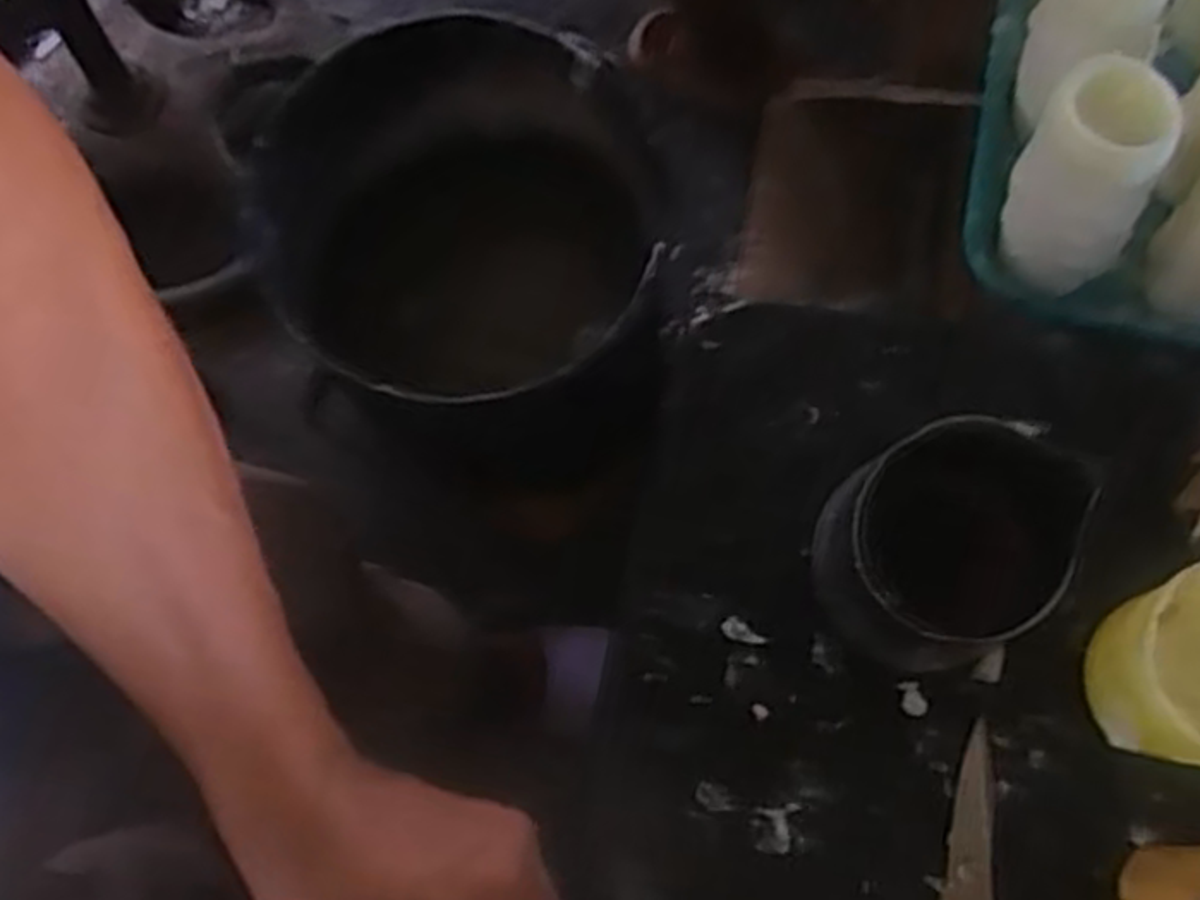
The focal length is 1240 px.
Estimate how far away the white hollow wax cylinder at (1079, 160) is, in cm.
54.8
